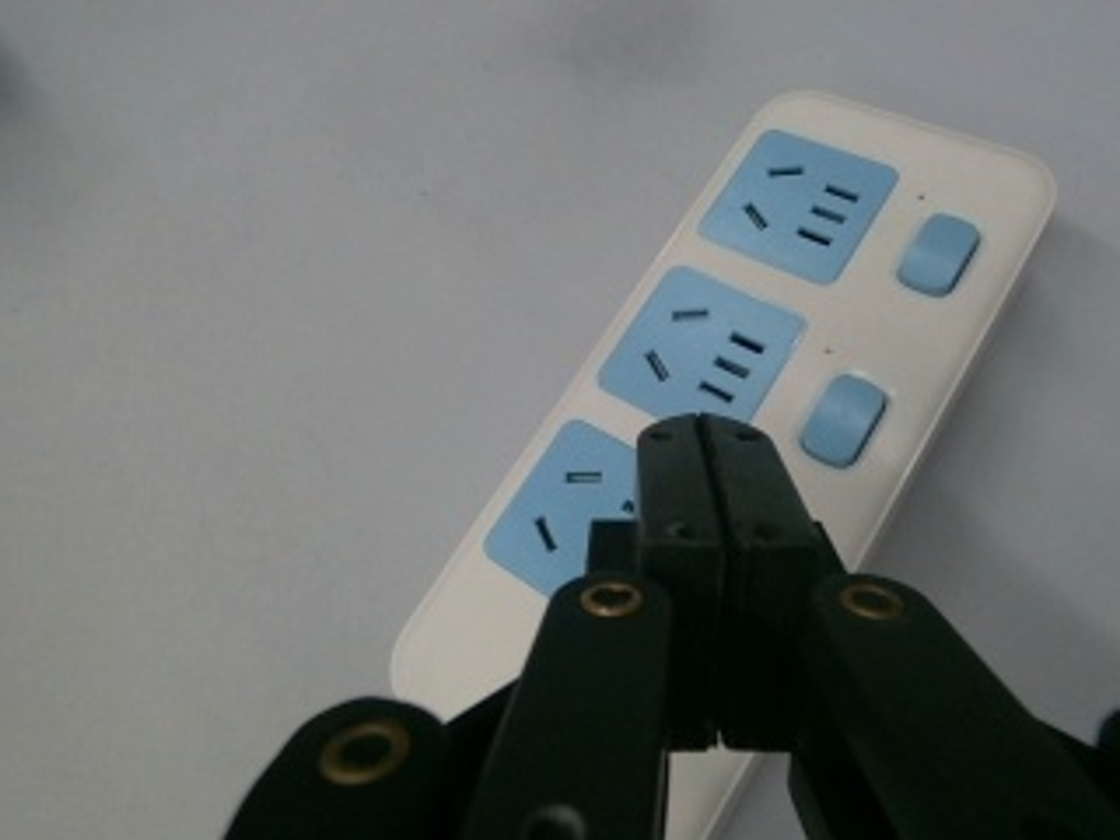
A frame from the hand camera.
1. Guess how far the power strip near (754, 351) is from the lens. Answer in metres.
~0.157 metres
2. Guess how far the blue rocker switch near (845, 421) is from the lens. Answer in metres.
~0.146 metres
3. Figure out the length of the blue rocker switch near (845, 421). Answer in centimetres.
~1.8 centimetres
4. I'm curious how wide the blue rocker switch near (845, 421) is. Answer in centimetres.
~1.2 centimetres
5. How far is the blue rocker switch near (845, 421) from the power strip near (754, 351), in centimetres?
~2.4 centimetres
